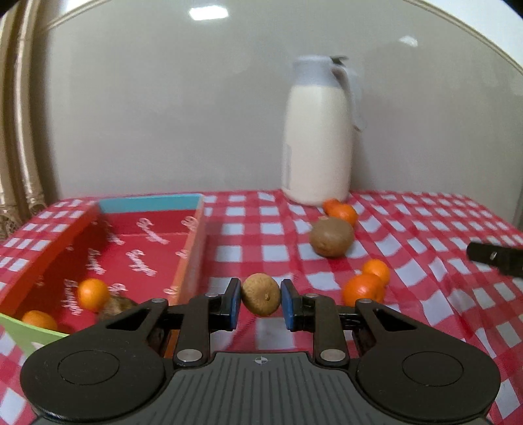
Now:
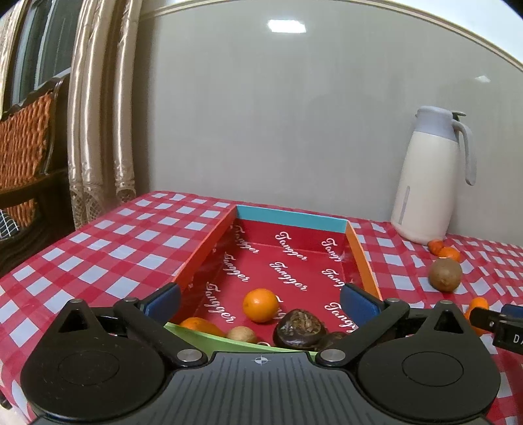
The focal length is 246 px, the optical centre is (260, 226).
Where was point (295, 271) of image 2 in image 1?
[151, 257]
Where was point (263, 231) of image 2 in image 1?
[128, 222]
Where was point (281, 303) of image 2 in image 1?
[123, 291]
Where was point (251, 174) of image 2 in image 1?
[139, 166]
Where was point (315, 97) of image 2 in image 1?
[188, 76]
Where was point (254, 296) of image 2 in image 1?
[85, 286]
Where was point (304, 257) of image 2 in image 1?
[166, 241]
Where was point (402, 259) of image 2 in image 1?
[283, 227]
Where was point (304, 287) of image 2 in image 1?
[153, 272]
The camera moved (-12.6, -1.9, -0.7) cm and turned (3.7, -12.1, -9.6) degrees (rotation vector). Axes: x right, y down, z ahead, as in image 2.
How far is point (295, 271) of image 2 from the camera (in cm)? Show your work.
In image 1: (151, 257)
Lens distortion: too large to triangulate
Depth ≈ 31.0 cm
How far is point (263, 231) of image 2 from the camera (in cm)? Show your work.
In image 1: (128, 222)
Lens distortion: too large to triangulate
Depth ≈ 36.3 cm
